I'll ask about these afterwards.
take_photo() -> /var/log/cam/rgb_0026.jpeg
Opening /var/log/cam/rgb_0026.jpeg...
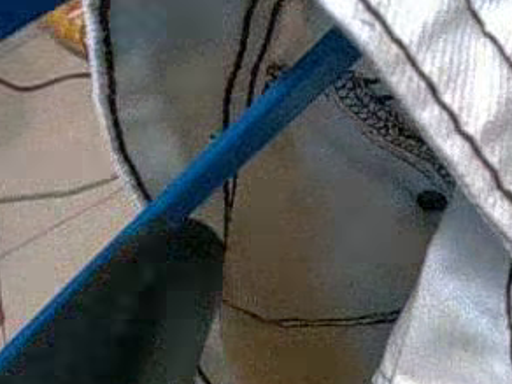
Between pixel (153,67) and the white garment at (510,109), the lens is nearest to the white garment at (510,109).
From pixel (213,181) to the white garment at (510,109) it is 0.059m.
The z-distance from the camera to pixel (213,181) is 0.117m.
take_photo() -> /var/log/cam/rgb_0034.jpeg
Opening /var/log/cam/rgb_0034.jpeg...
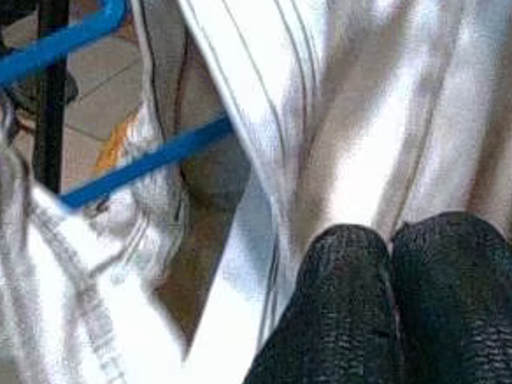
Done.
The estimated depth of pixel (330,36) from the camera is 0.265m.
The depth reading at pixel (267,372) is 0.068m.
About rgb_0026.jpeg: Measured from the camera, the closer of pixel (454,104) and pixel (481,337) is pixel (454,104).
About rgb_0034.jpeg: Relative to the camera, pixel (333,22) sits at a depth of 0.267m.
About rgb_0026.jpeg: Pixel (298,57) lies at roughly 0.122m from the camera.
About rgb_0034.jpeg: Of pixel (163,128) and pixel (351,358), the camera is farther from pixel (163,128).
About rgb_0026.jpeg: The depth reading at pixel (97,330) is 0.072m.
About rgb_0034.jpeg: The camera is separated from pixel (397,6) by 0.288m.
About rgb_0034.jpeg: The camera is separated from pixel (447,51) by 0.303m.
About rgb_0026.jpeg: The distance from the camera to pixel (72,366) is 0.068m.
